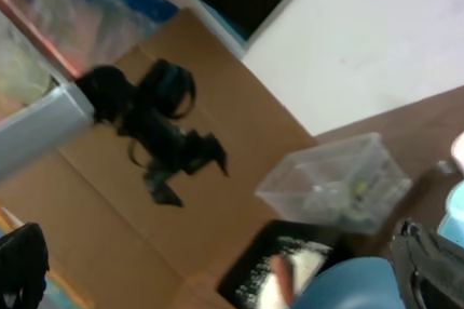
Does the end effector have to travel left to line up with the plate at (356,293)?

No

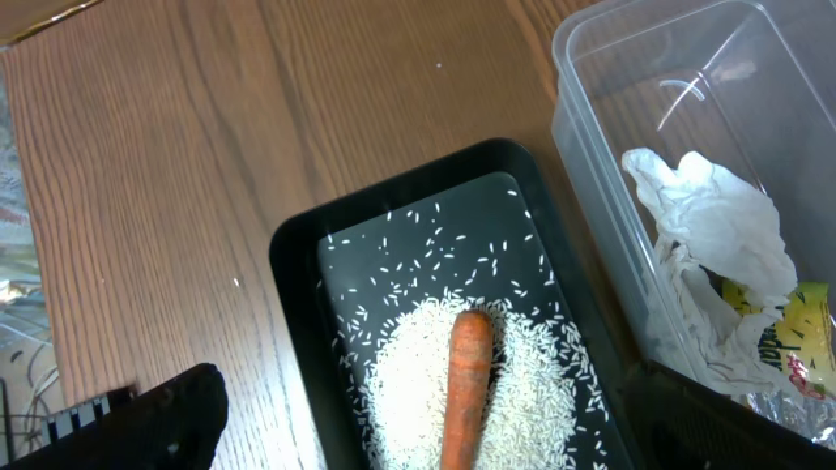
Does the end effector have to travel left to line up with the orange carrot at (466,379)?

No

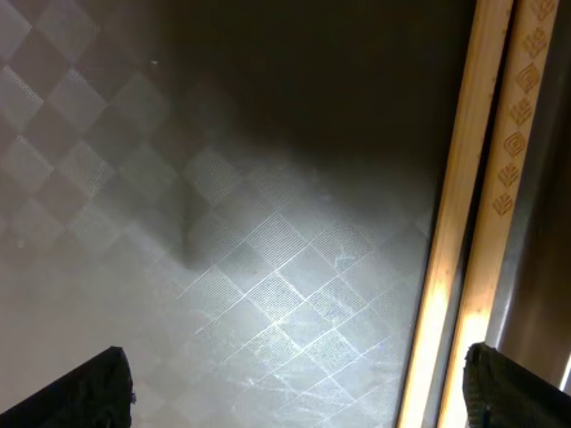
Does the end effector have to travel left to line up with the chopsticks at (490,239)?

No

